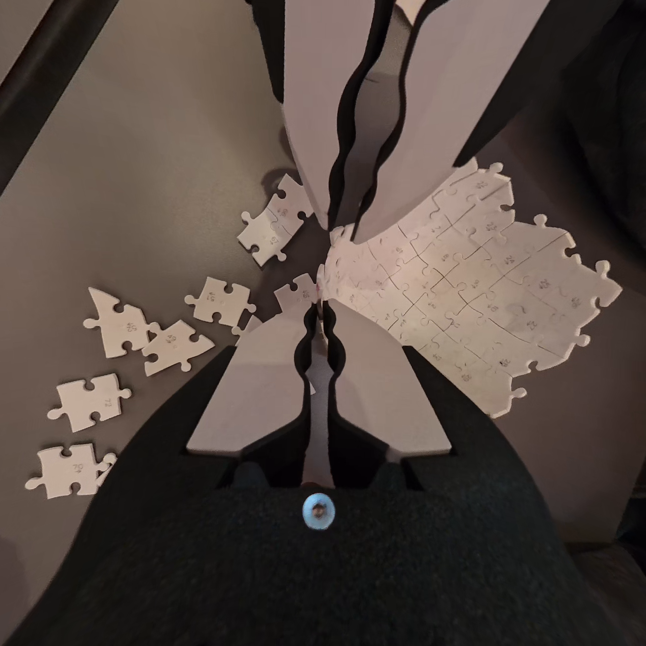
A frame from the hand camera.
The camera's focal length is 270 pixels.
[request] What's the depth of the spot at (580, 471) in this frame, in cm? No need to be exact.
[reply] around 27 centimeters
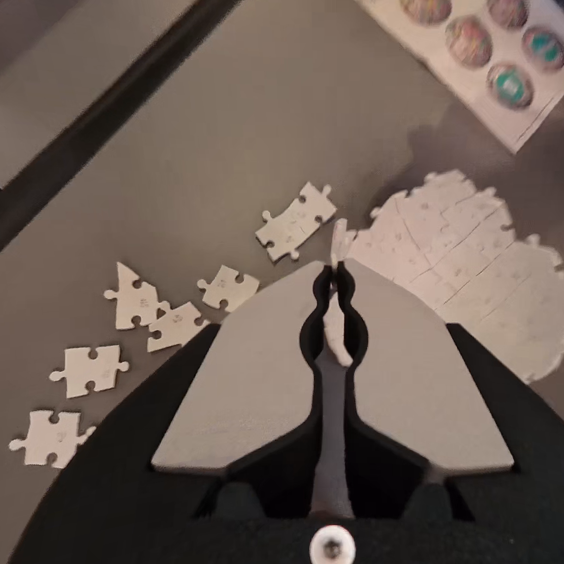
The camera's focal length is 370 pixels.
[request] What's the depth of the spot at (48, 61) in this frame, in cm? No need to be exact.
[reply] around 28 centimeters
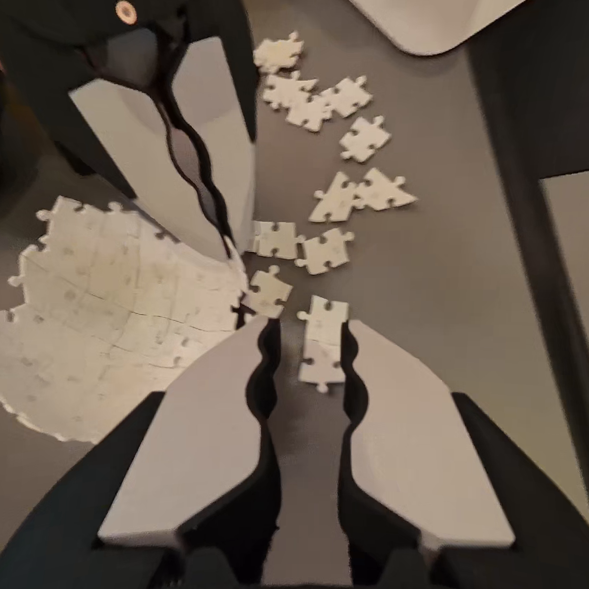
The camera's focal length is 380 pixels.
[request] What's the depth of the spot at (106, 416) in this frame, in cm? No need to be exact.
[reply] around 21 centimeters
